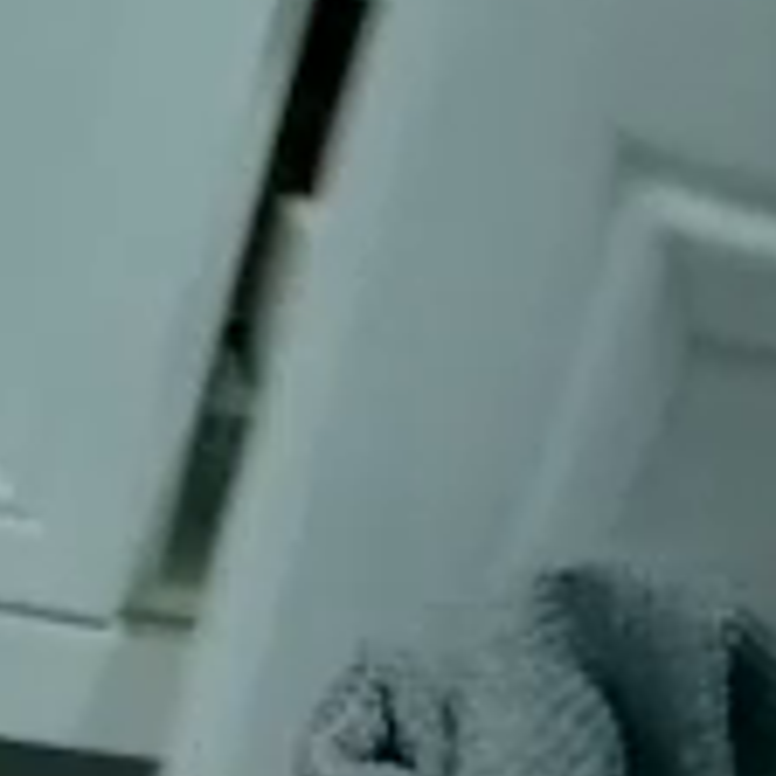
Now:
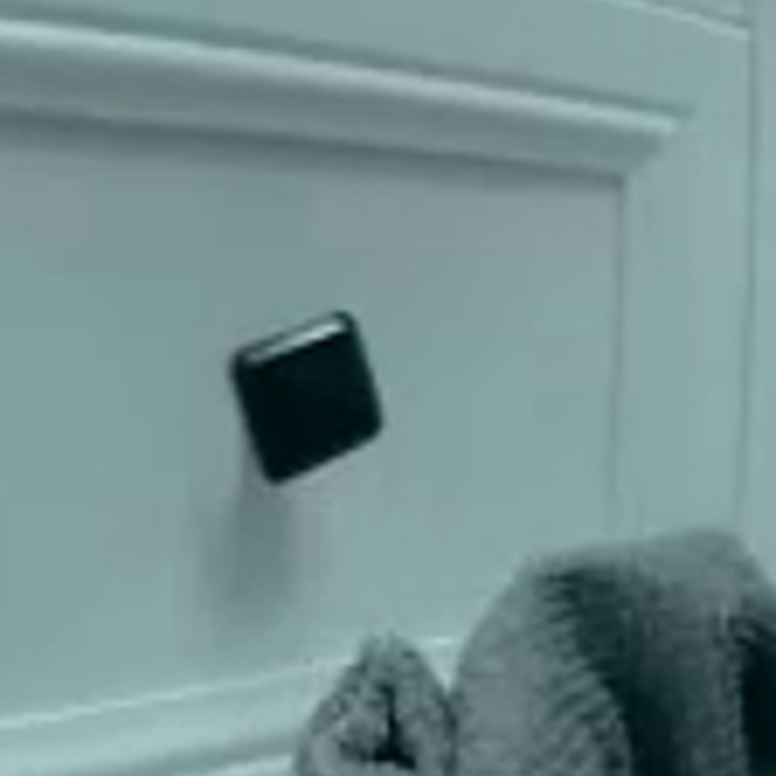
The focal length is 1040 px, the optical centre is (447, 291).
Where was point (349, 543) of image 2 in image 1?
out of view
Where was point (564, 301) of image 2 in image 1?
out of view
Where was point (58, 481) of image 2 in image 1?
out of view
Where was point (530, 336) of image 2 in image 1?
out of view
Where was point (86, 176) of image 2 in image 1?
out of view
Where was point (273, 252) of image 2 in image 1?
out of view
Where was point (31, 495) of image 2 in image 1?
out of view
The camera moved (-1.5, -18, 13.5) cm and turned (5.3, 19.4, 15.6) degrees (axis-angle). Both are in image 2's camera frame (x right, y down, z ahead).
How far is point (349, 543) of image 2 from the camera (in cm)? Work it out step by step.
Match in image 1: out of view, so can't triangulate
Depth by eye: about 23.9 cm
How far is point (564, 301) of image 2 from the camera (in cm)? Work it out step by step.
Match in image 1: out of view, so can't triangulate
Depth by eye: about 27.5 cm
